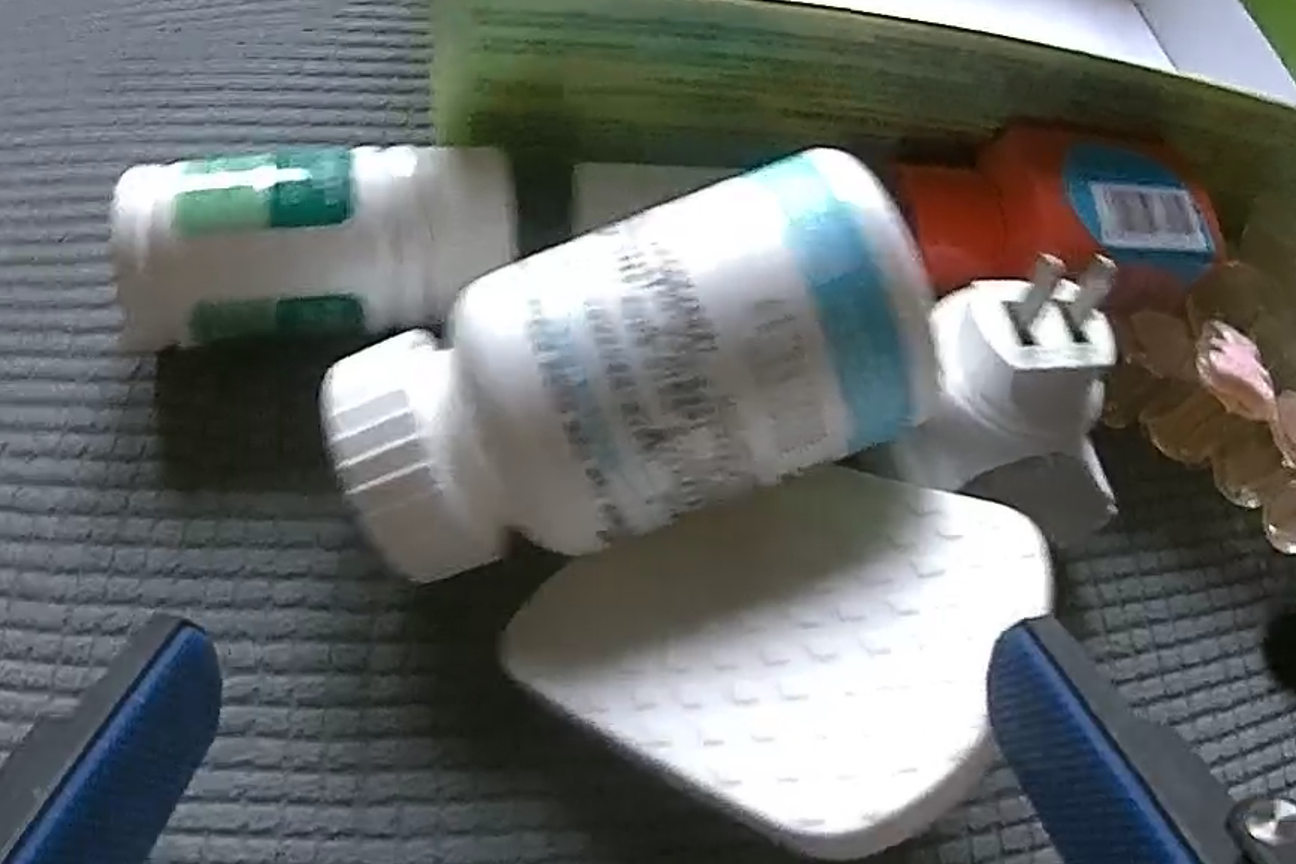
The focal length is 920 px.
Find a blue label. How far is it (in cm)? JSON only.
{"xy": [854, 305], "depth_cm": 13.7}
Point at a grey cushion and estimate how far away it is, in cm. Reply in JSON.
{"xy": [90, 17], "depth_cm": 24.5}
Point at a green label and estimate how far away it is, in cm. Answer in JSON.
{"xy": [308, 190], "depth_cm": 17.3}
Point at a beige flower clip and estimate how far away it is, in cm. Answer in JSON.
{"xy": [1241, 405], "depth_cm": 18.8}
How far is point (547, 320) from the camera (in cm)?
14.1
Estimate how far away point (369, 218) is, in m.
0.175
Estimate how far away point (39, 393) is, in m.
0.179
